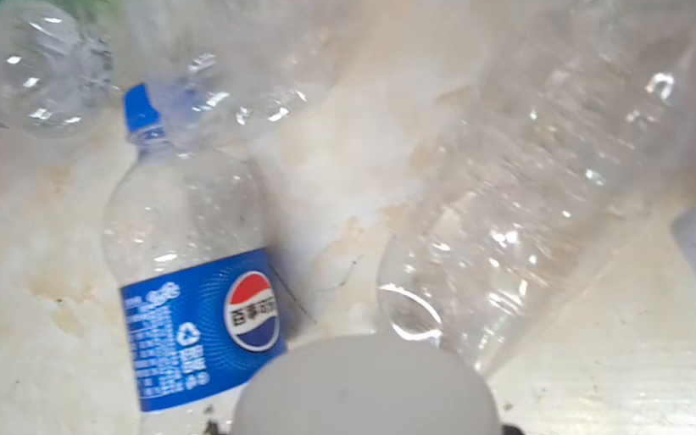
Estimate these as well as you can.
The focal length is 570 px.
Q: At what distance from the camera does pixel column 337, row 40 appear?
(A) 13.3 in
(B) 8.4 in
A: B
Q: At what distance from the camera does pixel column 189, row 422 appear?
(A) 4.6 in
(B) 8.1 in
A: B
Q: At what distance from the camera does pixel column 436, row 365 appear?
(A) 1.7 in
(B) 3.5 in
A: B
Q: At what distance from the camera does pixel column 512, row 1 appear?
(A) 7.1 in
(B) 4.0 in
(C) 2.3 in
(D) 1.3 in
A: A
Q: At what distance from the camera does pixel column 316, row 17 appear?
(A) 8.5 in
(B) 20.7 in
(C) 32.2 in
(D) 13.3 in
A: A
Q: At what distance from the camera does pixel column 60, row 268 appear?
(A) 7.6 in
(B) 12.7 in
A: B
